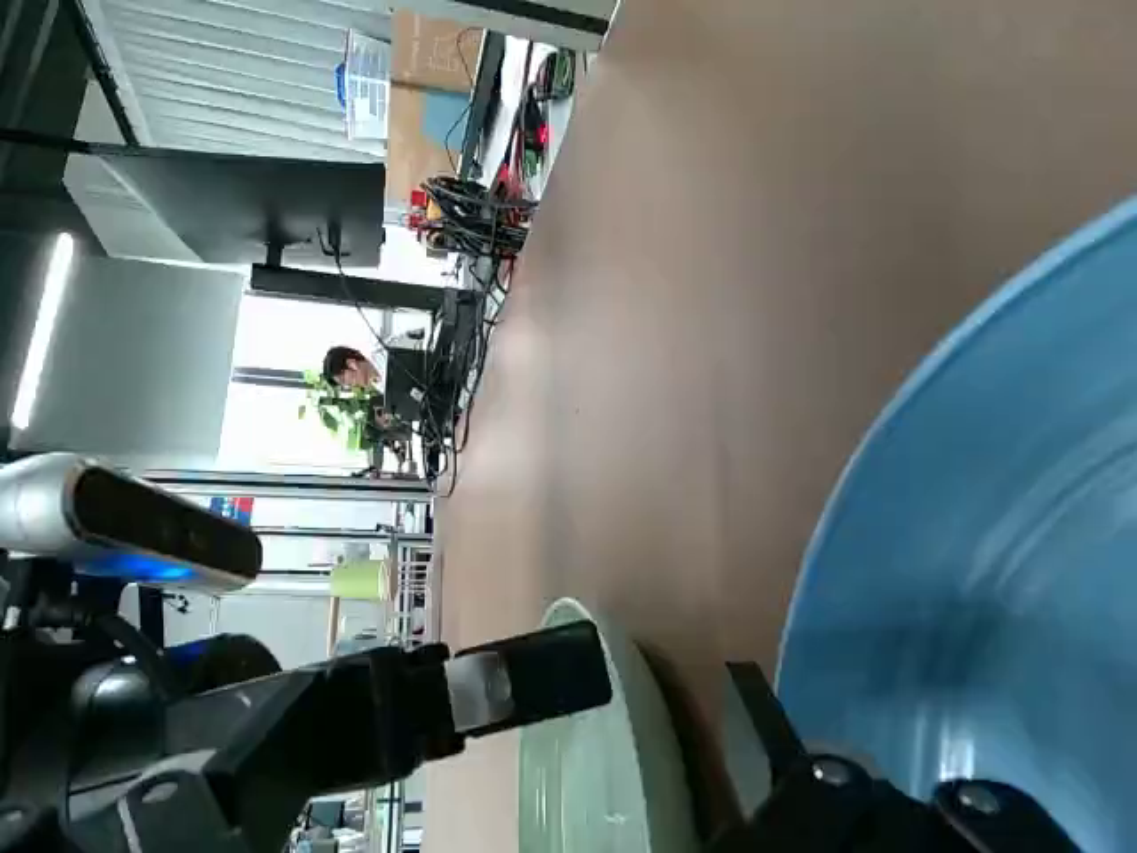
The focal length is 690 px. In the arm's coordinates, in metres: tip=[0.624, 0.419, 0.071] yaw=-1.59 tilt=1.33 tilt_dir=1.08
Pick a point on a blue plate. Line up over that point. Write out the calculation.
Blue plate: at (962, 638)
Going straight down, the gripper lands at: (821, 667)
Gap right in the image ~ 0.051 m
Gap up in the image ~ 0.005 m
Image right, in the arm's axes = (cos(yaw), sin(yaw)) = (cos(-1.59), sin(-1.59)) = (-0.019, -1.000)
Image up, in the arm's axes = (-sin(yaw), cos(yaw)) = (1.000, -0.019)
Move = gap right * image right + gap up * image up = 0.051 * (-0.019, -1.000) + 0.005 * (1.000, -0.019) = (0.004, -0.051) m
Target = tip + move = (0.624, 0.419) + (0.004, -0.051) = (0.628, 0.368) m
Distance to move = sqrt(0.004**2 + (-0.051)**2) = 0.051 m
Lined up already (within 0.02 m)? 0.051 >= 0.02, so no
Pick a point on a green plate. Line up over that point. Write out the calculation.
Green plate: at (601, 772)
Going straight down, the gripper lands at: (821, 667)
Gap right in the image ~ -0.178 m
Gap up in the image ~ -0.045 m
Image right, in the arm's axes = (cos(yaw), sin(yaw)) = (cos(-1.59), sin(-1.59)) = (-0.019, -1.000)
Image up, in the arm's axes = (-sin(yaw), cos(yaw)) = (1.000, -0.019)
Move = gap right * image right + gap up * image up = -0.178 * (-0.019, -1.000) + (-0.045) * (1.000, -0.019) = (-0.042, 0.179) m
Target = tip + move = (0.624, 0.419) + (-0.042, 0.179) = (0.582, 0.598) m
Distance to move = sqrt((-0.042)**2 + 0.179**2) = 0.184 m
Lined up already (within 0.02 m)? 0.184 >= 0.02, so no
